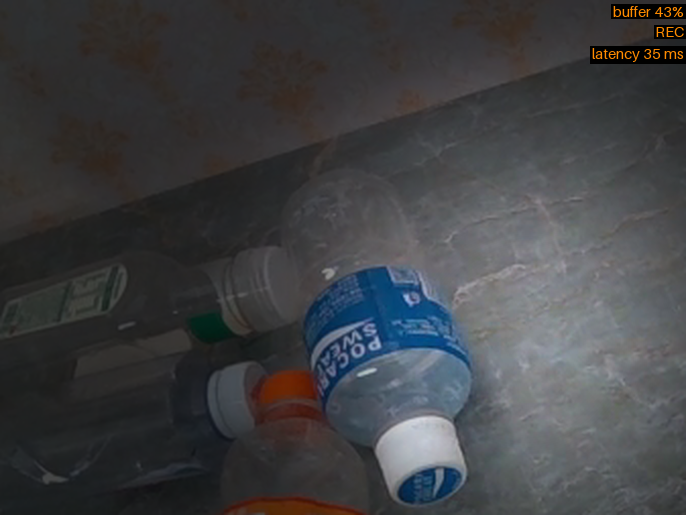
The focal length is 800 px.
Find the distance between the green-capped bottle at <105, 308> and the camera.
39.3 cm.
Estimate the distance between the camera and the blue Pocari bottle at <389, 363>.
29.6 cm.
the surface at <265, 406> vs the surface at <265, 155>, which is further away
The surface at <265, 155>.
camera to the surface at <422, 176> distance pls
45.1 cm.
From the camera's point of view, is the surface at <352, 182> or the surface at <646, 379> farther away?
The surface at <352, 182>.
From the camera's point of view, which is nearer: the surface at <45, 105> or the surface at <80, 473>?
The surface at <80, 473>.
